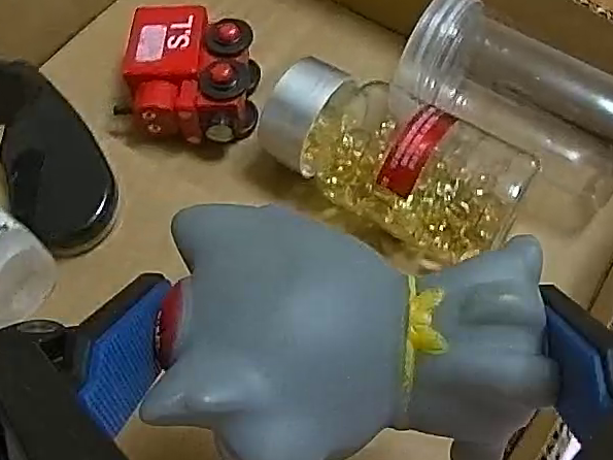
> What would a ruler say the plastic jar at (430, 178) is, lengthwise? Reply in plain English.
I'd put the plastic jar at (430, 178) at 0.092 m.
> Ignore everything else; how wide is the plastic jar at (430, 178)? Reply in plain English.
Best guess: 0.042 m.
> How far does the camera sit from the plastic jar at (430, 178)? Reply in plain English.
0.242 m or so.
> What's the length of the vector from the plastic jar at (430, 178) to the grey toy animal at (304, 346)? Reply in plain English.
Estimated: 0.134 m.
